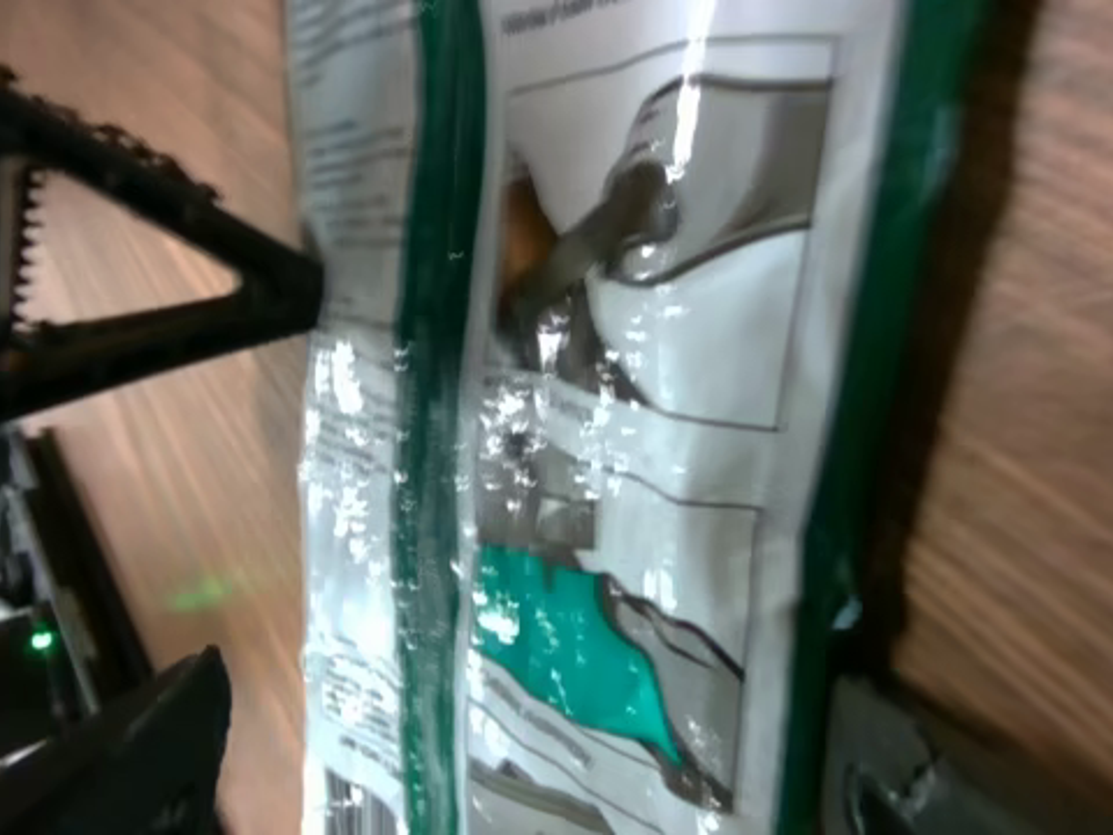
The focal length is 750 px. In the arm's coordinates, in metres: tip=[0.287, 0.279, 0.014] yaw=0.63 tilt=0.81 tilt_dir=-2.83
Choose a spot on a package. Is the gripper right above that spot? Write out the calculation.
Package: at (624, 182)
Where the gripper would land: (608, 643)
Offset right in the image ≈ 0.000 m
Offset up in the image ≈ 0.063 m
Image right, in the arm's axes = (cos(yaw), sin(yaw)) = (cos(0.63), sin(0.63)) = (0.808, 0.589)
Image up, in the arm's axes = (-sin(yaw), cos(yaw)) = (-0.589, 0.808)
Move = offset right × image right + offset up × image up = 0.000 × (0.808, 0.589) + 0.063 × (-0.589, 0.808) = (-0.037, 0.051) m
Target = tip + move = (0.287, 0.279) + (-0.037, 0.051) = (0.250, 0.330) m
Length of the move = √((-0.037)² + 0.051²) = 0.063 m
Lined up (within 0.02 m)? 0.063 ≥ 0.02, so no
